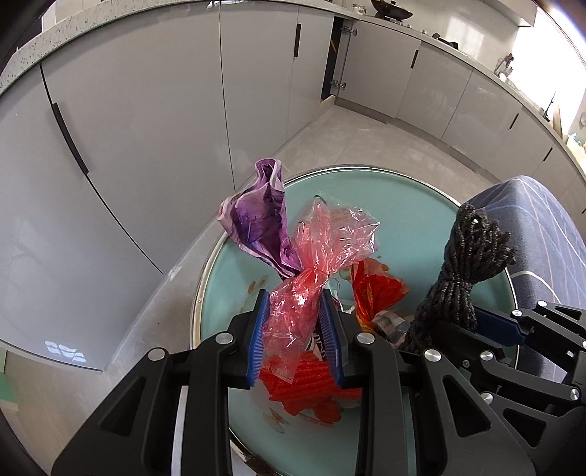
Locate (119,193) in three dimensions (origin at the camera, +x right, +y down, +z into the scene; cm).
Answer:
(-35.1, -9.5, 35.1)

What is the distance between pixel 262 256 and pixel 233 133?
0.625m

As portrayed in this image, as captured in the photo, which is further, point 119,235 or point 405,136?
point 405,136

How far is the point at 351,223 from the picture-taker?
0.144 meters

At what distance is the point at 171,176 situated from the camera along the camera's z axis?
47.9cm

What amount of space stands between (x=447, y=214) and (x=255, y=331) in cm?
17.3

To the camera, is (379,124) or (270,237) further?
(379,124)

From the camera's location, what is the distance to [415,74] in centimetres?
100.8

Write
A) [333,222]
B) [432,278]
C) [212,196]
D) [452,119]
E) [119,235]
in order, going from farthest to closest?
[452,119], [212,196], [119,235], [432,278], [333,222]

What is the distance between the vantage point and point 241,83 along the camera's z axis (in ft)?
1.706

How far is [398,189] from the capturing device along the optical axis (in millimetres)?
171

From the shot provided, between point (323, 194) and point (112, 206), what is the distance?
427mm

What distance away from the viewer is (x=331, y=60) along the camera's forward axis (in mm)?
1206

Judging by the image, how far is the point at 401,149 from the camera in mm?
1264

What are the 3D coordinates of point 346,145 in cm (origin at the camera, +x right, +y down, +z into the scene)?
(30.8, -54.9, 119.5)

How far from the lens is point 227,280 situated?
131 mm

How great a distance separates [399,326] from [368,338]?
151 mm
